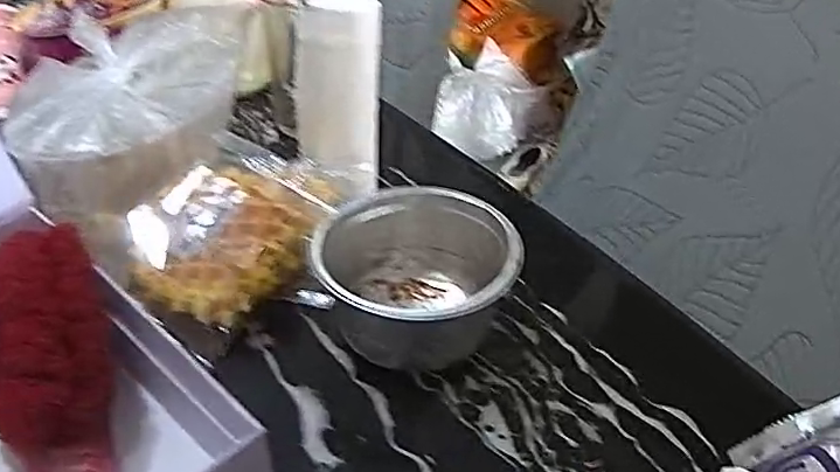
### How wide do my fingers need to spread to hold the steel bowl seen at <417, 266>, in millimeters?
About 97 millimeters.

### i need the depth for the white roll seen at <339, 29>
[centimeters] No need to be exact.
About 38 centimeters.

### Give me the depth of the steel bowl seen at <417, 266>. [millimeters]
About 376 millimeters.

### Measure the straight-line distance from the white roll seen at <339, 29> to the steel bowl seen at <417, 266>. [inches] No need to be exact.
About 6 inches.

